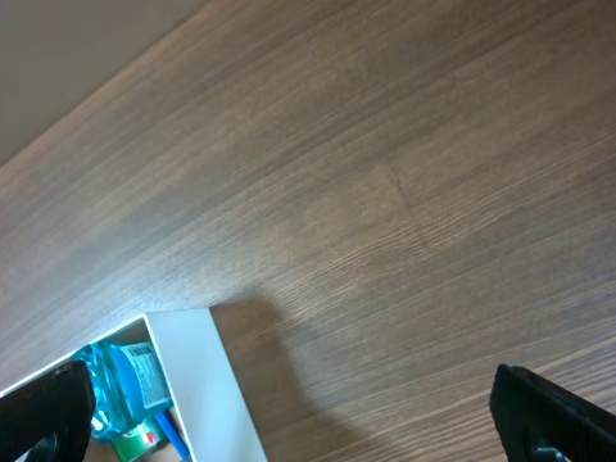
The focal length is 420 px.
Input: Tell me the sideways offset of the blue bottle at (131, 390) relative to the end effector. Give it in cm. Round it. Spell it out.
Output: fourteen centimetres left
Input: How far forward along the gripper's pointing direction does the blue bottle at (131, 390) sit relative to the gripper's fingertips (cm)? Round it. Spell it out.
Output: eighteen centimetres
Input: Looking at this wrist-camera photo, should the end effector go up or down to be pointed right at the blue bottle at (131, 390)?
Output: down
